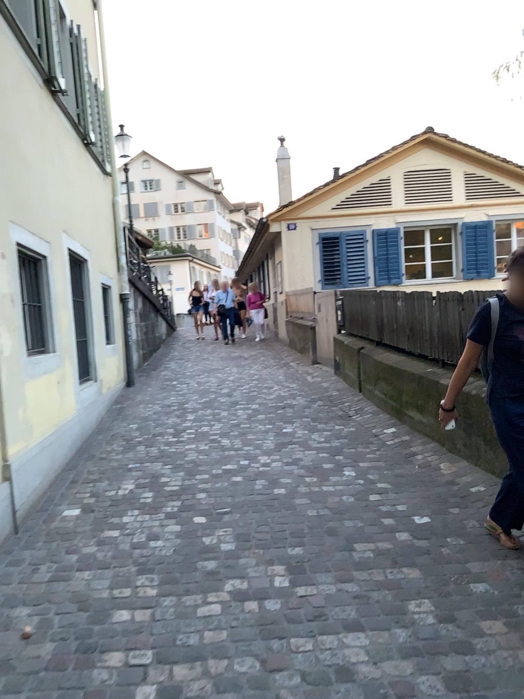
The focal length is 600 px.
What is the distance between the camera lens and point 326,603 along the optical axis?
102 inches

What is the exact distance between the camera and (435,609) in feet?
8.31

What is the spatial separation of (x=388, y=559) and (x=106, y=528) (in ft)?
5.23

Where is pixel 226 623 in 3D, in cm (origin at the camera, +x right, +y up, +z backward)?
(-15, -112, -245)

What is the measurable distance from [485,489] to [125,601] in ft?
7.68

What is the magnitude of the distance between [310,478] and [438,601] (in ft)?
5.65

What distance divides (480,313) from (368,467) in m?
1.95

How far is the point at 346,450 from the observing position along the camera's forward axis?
4.96 meters

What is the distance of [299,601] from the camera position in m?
2.62

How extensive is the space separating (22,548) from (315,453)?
2.44 meters

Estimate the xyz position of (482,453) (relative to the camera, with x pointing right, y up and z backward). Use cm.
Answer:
(154, -72, -417)

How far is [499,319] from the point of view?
2762mm

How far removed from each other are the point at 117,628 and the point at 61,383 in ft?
8.94

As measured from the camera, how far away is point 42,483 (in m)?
3.95

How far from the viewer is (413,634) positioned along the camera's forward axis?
93.0 inches

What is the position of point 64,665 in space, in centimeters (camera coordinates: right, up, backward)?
(-72, -116, -220)

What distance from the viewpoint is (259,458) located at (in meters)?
4.80

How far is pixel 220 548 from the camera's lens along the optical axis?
124 inches
